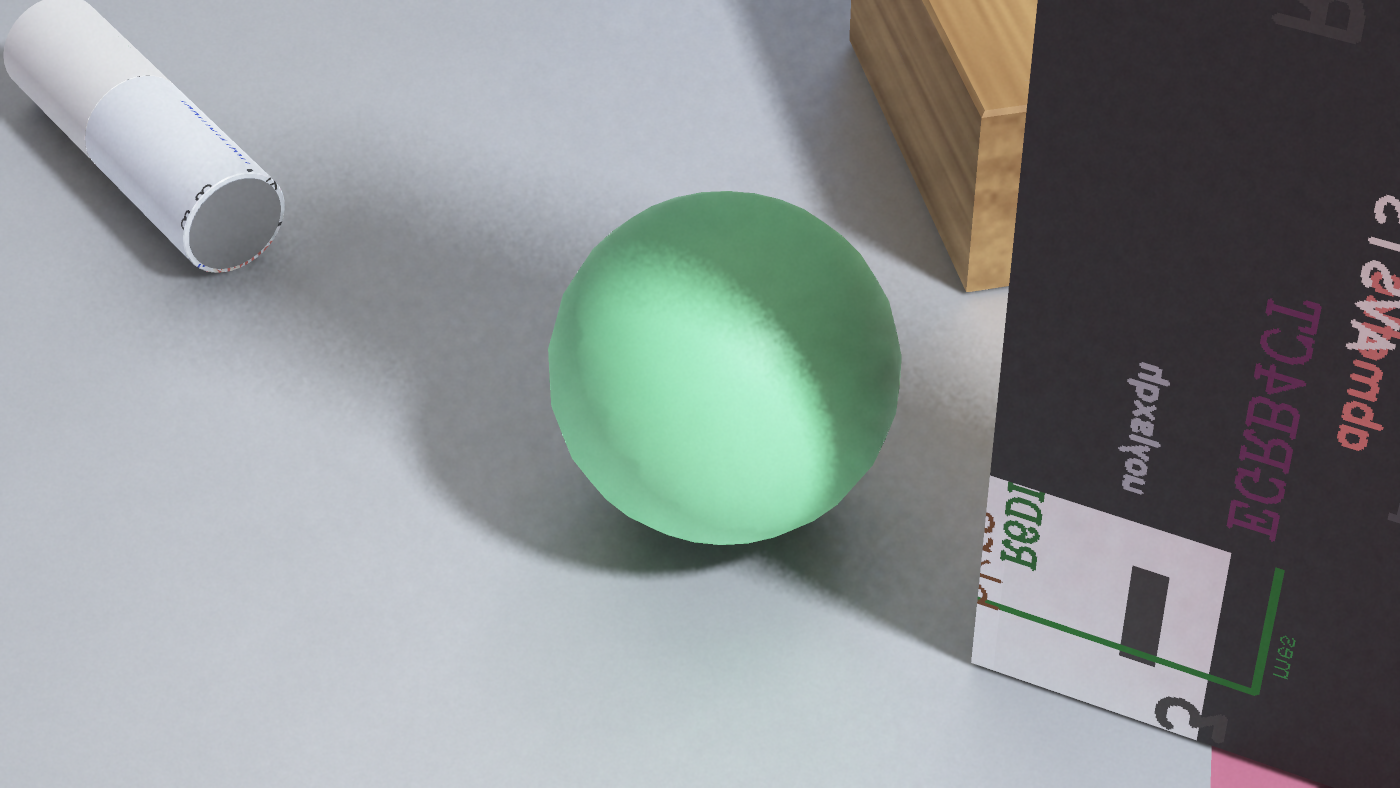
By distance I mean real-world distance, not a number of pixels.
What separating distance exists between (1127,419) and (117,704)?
16.3cm

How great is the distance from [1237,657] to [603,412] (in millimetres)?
102

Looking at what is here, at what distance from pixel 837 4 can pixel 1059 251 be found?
0.205 meters

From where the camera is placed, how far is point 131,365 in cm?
49.7

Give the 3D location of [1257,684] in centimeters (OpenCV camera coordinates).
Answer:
(8.3, 4.3, 41.9)

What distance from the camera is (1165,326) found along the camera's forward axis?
38.4 centimetres

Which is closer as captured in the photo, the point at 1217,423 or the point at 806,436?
the point at 1217,423

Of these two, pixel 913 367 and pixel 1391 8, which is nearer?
pixel 1391 8

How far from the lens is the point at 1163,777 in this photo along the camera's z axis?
0.429 m

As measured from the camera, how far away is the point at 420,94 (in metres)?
0.556

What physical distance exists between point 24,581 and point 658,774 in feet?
0.364

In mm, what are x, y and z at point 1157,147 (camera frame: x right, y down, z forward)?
(59, -32, 366)

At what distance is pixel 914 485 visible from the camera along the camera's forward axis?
18.70 inches

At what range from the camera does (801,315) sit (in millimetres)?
429

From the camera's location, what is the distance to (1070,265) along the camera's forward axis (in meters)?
0.385

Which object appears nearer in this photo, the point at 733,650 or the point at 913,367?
the point at 733,650

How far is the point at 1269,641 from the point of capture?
41.3 centimetres
